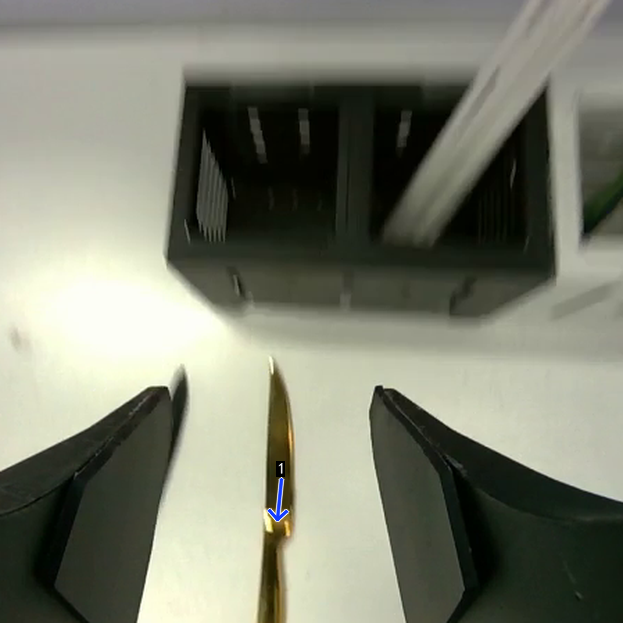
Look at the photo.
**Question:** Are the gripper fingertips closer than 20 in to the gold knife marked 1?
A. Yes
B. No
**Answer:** A. Yes

